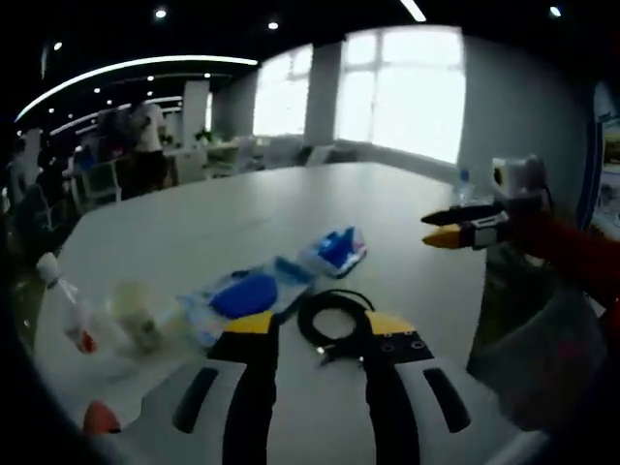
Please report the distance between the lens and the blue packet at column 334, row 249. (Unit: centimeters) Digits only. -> 40.1
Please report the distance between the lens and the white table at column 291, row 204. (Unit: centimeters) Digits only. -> 69.2
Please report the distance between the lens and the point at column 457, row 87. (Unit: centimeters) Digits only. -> 141.6
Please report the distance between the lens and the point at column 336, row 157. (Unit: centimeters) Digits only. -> 249.2
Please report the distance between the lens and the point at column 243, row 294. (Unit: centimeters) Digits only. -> 29.1
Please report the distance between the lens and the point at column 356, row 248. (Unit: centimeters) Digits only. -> 45.7
